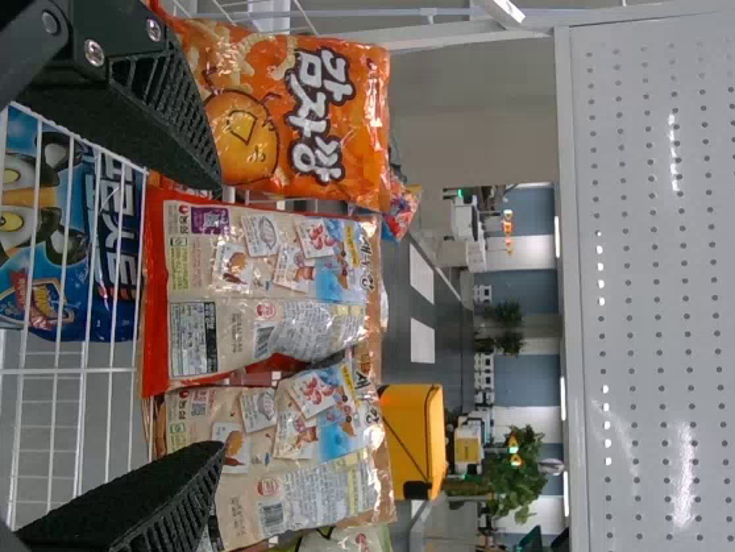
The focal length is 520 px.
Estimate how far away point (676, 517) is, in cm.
44.0
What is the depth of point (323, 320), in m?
0.461
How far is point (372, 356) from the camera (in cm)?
49.1
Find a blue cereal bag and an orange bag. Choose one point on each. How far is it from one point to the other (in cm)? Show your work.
Blue cereal bag: at (62, 229), depth ≈ 43.8 cm
Orange bag: at (297, 111), depth ≈ 46.1 cm
Difference across the image ≈ 22.3 cm
Depth difference = 46.1 - 43.8 = 2.3 cm
Total distance = √(difference across the image² + depth difference²) = √(22.3² + 2.3²) = 22.4 cm
